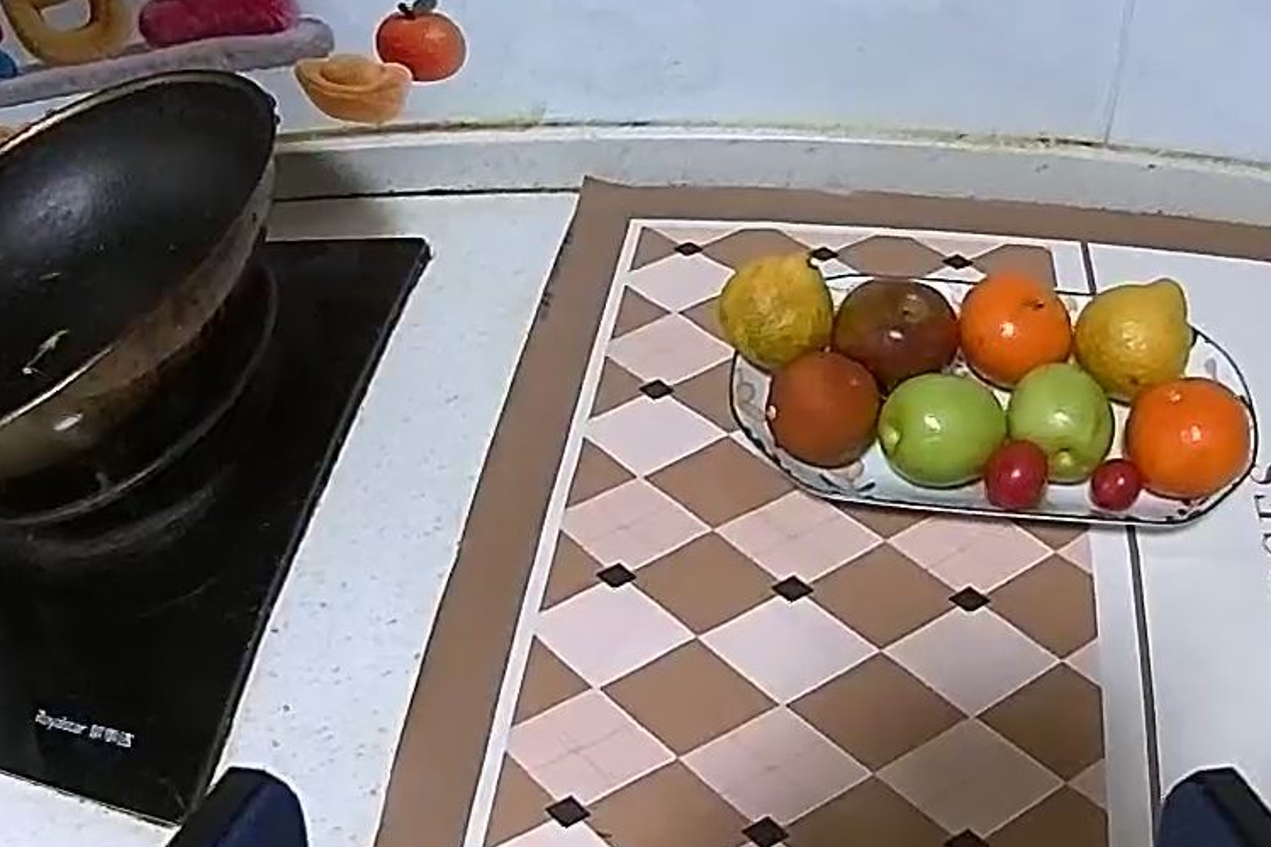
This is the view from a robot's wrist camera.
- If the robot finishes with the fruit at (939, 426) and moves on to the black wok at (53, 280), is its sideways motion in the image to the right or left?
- Left
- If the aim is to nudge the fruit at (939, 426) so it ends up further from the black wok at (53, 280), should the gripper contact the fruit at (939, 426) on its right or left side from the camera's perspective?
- Left
